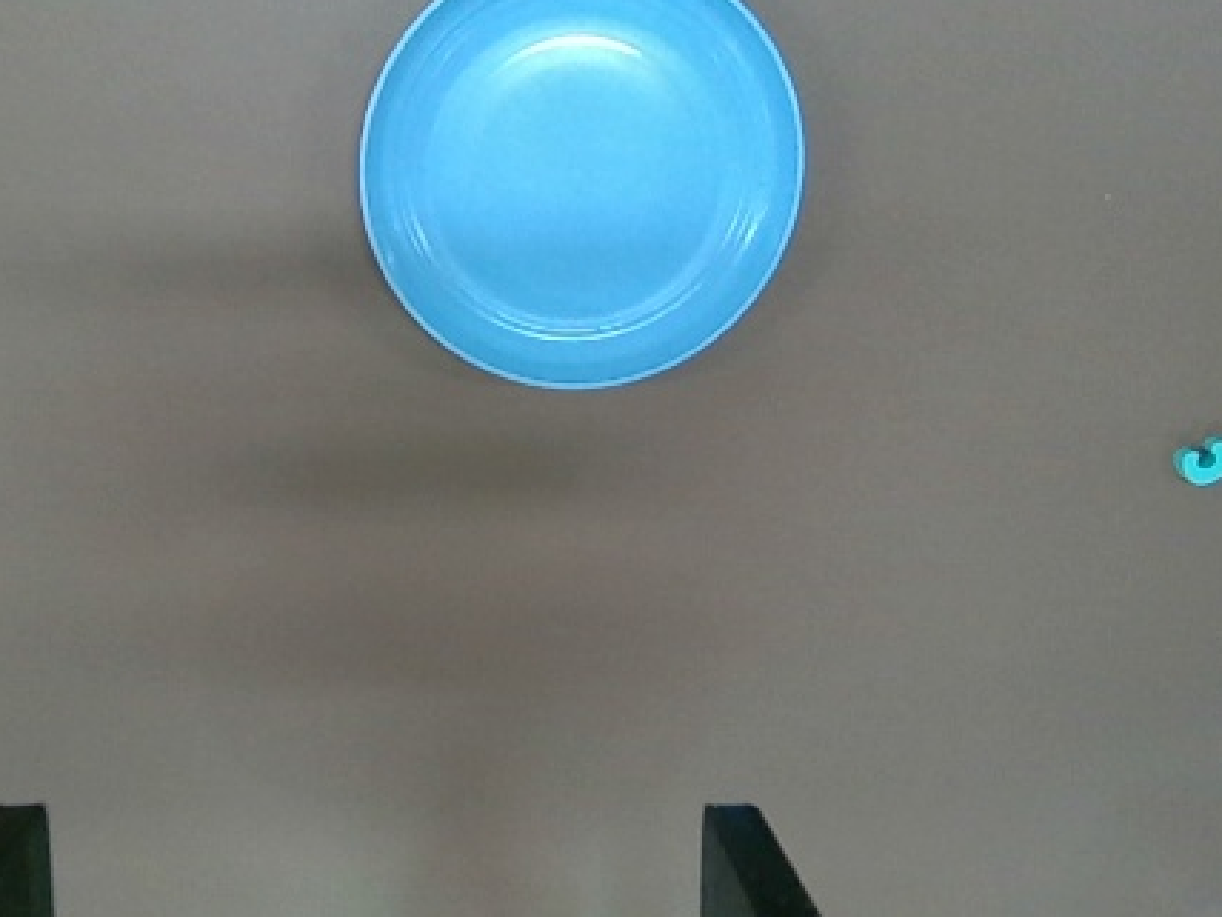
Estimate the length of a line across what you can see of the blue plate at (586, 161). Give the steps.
Real size ≈ 19.8 cm
Edge pixels: (358, 165), (806, 165)
Apparent size = 806 - 358 = 448 px
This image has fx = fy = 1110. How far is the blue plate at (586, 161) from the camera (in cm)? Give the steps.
Depth = focal length × real size / apparent size = 1110 × 19.8 / 448 = 49.1 cm
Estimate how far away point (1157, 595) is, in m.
0.589
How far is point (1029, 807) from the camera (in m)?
0.634
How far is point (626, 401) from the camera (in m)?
0.551
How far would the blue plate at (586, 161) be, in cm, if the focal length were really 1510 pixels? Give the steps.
Depth = focal length × real size / apparent size = 1510 × 19.8 / 448 = 66.7 cm
